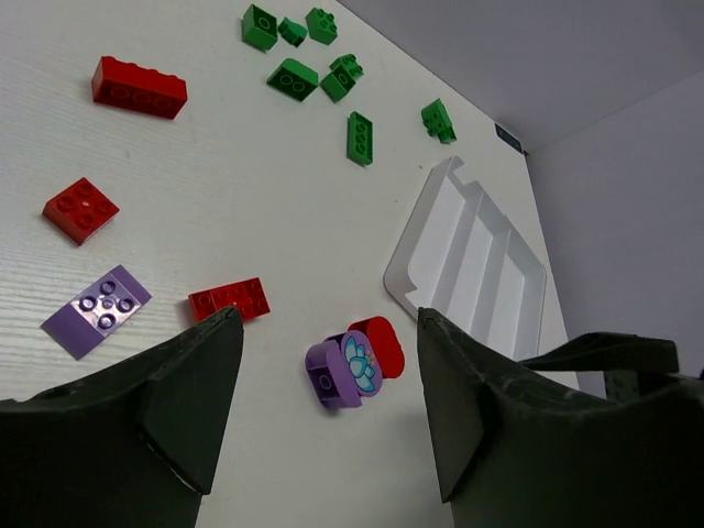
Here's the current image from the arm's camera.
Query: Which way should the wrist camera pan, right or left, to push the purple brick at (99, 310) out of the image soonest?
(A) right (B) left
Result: (A) right
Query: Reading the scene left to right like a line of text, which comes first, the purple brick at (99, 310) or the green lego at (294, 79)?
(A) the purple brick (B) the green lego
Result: (A) the purple brick
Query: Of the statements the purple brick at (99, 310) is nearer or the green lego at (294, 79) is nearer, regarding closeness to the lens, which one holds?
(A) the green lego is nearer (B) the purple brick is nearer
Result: (B) the purple brick is nearer
